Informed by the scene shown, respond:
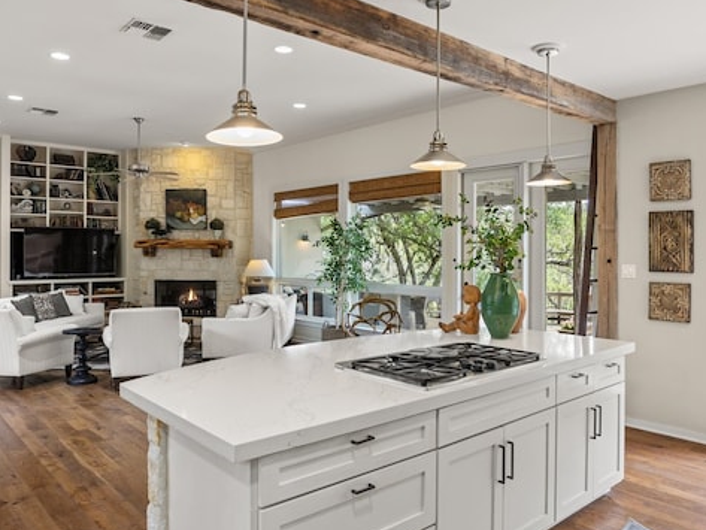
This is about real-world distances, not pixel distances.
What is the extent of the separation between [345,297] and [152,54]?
3.60 meters

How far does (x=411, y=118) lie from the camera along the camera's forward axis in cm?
600

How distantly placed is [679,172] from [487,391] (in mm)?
2926

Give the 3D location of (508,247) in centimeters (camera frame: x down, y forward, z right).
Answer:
(-10, 310, 86)

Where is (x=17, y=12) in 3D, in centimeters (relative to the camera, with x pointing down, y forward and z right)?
(-154, 354, -204)

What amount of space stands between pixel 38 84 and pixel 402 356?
446 centimetres

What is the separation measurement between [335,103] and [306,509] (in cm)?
452

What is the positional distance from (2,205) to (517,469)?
26.0 feet

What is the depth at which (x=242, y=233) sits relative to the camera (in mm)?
8667

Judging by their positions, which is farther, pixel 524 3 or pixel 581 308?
pixel 581 308

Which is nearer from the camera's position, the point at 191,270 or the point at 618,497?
the point at 618,497

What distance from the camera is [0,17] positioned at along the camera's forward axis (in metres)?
3.61

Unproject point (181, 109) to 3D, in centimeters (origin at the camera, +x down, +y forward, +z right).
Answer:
(-162, 598, -178)

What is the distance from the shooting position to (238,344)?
20.4 ft

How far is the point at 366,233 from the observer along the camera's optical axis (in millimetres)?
6749

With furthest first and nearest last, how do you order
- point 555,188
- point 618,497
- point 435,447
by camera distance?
point 555,188
point 618,497
point 435,447

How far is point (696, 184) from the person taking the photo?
13.3ft

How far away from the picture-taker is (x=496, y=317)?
3134 mm

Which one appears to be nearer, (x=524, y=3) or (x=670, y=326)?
(x=524, y=3)

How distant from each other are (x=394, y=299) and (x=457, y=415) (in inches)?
172

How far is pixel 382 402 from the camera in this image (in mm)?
1896

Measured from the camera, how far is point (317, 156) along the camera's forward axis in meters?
7.35

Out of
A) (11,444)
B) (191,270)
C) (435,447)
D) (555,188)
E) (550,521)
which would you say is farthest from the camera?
(191,270)
